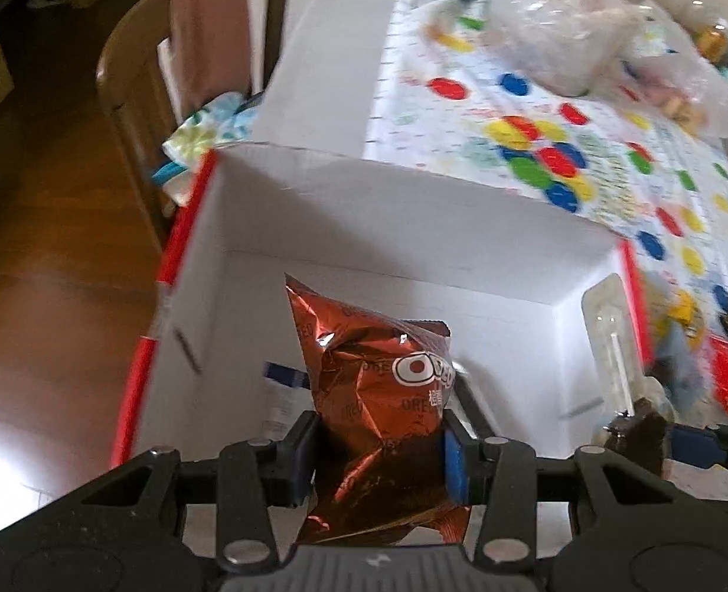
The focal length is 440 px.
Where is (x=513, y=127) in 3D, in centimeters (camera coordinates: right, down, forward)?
(16.9, -19.3, 46.0)

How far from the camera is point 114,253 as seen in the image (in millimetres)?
1095

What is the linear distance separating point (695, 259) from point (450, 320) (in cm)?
36.7

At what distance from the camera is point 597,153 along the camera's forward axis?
0.477m

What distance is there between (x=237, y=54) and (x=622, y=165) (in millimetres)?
613

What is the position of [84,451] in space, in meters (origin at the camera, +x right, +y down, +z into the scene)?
(-0.670, 0.361, 0.854)

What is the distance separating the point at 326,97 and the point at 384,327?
0.366m

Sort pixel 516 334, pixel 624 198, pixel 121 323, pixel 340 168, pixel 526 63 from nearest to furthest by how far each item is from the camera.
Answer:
pixel 340 168, pixel 516 334, pixel 624 198, pixel 526 63, pixel 121 323

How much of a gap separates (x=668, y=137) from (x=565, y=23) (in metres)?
0.287

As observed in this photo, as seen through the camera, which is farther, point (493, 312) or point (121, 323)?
point (121, 323)

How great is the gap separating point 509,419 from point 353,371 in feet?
0.698

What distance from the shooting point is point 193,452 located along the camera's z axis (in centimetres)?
25.0

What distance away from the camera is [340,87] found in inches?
17.27

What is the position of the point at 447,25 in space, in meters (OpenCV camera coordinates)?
(0.117, -0.395, 0.550)

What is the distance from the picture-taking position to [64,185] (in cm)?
116.9

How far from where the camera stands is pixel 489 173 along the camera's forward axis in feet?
1.355

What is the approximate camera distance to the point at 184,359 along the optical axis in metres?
0.234

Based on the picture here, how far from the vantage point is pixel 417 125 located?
0.426m

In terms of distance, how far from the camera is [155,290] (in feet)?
3.508

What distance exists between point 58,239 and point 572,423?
4.445 ft

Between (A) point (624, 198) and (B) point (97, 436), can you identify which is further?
(B) point (97, 436)

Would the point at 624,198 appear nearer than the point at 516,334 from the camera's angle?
No

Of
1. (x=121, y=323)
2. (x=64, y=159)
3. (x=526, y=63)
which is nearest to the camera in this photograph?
(x=526, y=63)
